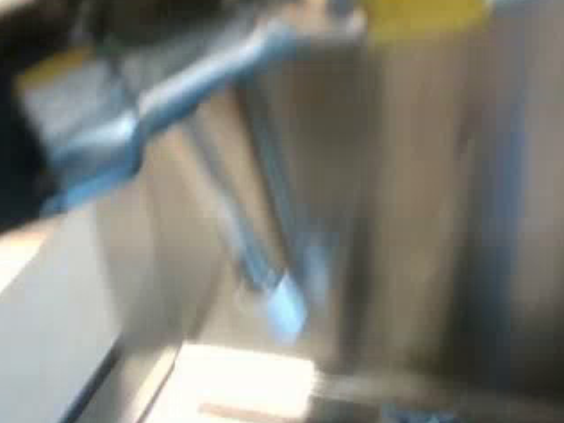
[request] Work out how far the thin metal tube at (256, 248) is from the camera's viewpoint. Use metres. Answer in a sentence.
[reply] From where the picture was taken, the thin metal tube at (256, 248) is about 0.253 m away.
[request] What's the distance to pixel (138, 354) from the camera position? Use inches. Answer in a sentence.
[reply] The estimated depth of pixel (138, 354) from the camera is 11.9 in.
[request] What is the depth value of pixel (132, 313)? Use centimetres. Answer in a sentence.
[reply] From where the picture was taken, pixel (132, 313) is about 29.8 cm away.
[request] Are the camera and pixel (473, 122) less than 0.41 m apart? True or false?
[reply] True.
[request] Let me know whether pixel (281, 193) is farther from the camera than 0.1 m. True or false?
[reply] True.
